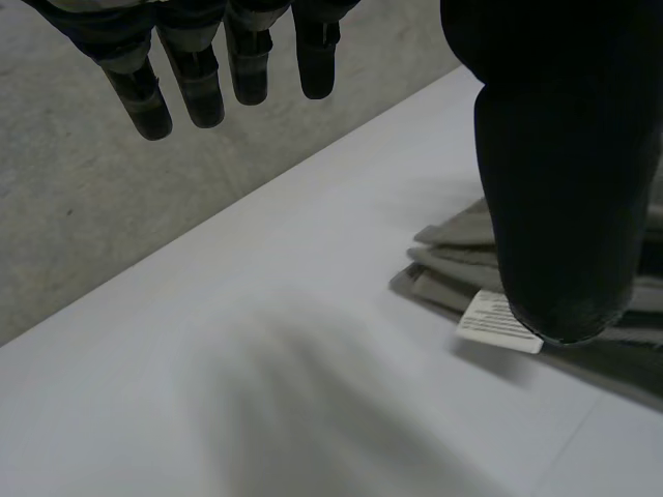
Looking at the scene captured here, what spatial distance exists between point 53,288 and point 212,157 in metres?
0.275

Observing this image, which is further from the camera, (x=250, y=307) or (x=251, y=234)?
(x=251, y=234)

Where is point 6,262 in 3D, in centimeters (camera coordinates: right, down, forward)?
(-39.9, 1.3, 49.3)

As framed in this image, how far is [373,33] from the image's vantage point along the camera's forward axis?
71.1 centimetres

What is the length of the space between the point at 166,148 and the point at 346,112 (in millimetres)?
314

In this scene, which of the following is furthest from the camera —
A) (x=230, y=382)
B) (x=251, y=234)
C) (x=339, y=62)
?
(x=339, y=62)

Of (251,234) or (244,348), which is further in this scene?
(251,234)

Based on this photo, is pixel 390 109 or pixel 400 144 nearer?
pixel 400 144

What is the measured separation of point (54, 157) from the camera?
49.7 centimetres

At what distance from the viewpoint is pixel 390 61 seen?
0.744m

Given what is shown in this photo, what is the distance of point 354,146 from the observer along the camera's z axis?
0.639 m

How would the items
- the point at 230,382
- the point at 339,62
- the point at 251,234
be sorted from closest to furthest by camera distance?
the point at 230,382 < the point at 251,234 < the point at 339,62

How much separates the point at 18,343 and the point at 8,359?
3.7cm

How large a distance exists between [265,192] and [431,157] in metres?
0.260

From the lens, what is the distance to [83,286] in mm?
543

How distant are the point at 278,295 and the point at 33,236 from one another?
1.184 ft

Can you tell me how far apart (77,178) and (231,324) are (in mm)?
330

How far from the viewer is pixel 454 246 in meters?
0.281

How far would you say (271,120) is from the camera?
0.642m

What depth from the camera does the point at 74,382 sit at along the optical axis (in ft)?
1.200

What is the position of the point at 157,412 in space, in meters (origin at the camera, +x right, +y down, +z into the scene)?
(-0.126, 0.116, 0.292)

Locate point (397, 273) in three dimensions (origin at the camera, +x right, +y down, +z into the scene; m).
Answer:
(0.050, 0.017, 0.315)

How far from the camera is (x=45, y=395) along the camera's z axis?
367mm
